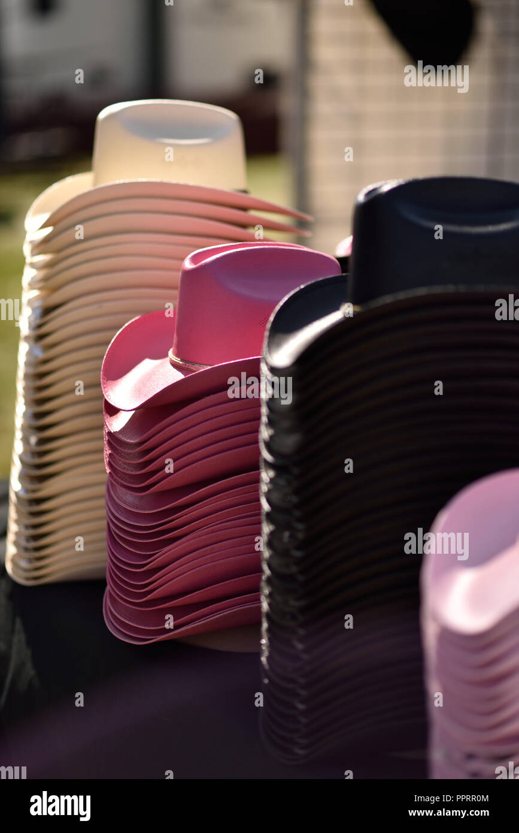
Identify the larger of the stack of pink hats at column 191, row 446 and the stack of cream hats at column 102, row 290.
1. the stack of cream hats 2. the stack of pink hats
1.
what is distance between the stack of cream hats at column 102, row 290 and the stack of pink hats at column 191, row 446
1. 0.30 m 2. 0.19 m
1.
Tell me the distance from the viewpoint to the hat brim at column 134, row 188.
1. 1.58 m 2. 2.80 m 3. 4.96 m
1.
In this picture, how far from the camera is the stack of cream hats at column 102, row 290?
1. 1.11 m 2. 1.63 m
2.
